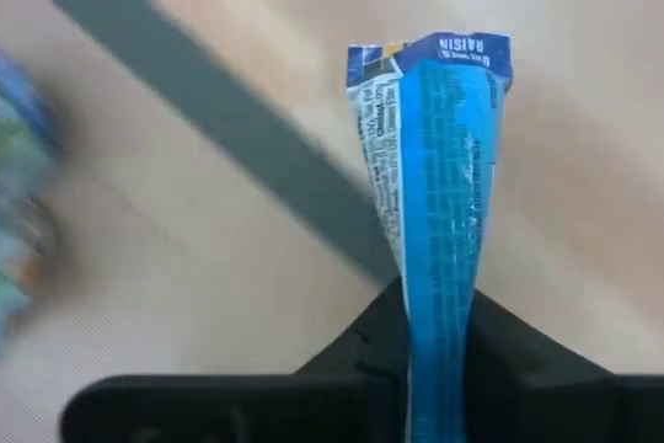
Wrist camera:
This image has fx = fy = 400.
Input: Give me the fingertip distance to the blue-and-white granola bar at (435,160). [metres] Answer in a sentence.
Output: The gap from the gripper tips to the blue-and-white granola bar at (435,160) is around 0.040 m.
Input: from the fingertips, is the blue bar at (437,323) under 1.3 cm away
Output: Nope
